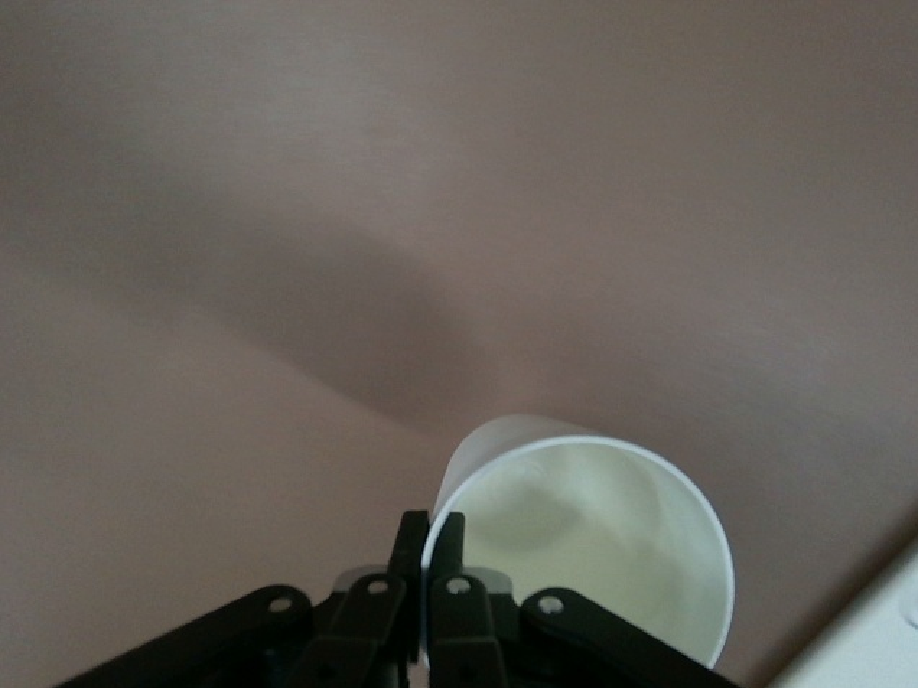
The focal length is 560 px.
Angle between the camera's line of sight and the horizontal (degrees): 78°
